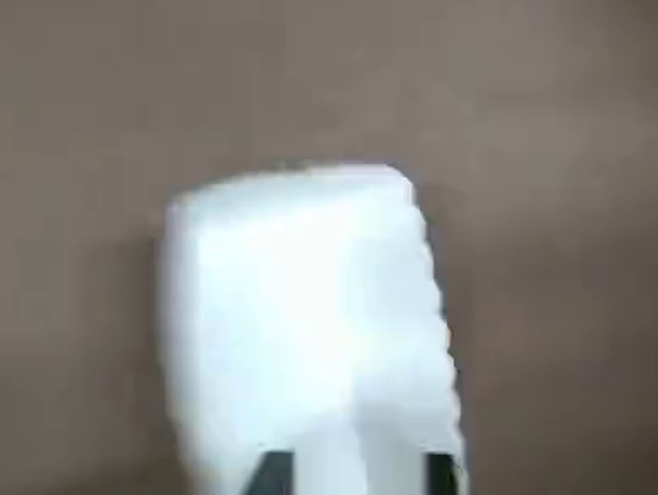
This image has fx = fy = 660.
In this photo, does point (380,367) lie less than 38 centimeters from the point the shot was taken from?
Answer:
Yes
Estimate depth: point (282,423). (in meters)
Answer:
0.17 meters
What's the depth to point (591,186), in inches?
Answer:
10 inches
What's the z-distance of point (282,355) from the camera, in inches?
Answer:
7 inches
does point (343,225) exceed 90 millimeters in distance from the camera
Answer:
Yes
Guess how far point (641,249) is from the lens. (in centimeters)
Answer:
26 centimeters
